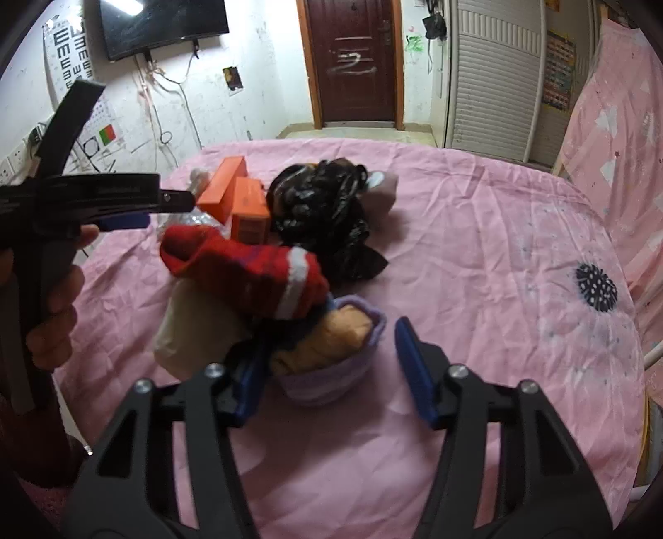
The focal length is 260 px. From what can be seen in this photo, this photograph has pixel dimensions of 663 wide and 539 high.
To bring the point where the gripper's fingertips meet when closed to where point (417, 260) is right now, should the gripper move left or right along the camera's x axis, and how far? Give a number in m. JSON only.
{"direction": "right", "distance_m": 0.052}

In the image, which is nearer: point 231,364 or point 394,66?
point 231,364

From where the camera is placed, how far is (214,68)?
3.694ft

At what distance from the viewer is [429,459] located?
8.1cm

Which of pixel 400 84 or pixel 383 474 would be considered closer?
pixel 383 474

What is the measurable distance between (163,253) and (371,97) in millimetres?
2599

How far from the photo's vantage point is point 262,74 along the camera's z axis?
1.691 metres

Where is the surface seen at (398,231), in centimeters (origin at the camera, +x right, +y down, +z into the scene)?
(4.5, -2.2, 18.0)

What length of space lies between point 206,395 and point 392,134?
2476mm

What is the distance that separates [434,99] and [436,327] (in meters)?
2.346

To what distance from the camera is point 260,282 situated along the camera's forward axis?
77mm

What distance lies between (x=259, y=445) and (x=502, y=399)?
4.09 inches

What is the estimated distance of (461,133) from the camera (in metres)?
1.593

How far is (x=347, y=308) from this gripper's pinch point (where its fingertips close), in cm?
3.6

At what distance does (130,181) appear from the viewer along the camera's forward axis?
0.108 m

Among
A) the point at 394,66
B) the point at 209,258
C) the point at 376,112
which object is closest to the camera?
the point at 209,258

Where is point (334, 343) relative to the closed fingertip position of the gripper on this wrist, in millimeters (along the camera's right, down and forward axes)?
(-1, -7, -41)

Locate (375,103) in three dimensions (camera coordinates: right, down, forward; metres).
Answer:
(0.387, -1.549, 2.137)

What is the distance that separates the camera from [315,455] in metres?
0.090

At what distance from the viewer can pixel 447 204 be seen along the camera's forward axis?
0.641ft

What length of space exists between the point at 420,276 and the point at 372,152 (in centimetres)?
16.7

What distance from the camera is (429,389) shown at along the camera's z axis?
0.223ft

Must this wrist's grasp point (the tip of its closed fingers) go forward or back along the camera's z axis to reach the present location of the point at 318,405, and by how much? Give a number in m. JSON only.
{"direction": "back", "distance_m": 0.025}

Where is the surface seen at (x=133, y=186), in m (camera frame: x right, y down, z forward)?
(-0.119, -0.044, 0.111)

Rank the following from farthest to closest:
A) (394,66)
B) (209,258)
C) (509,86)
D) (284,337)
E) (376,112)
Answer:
(376,112), (394,66), (509,86), (284,337), (209,258)

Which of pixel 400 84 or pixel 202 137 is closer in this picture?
pixel 202 137
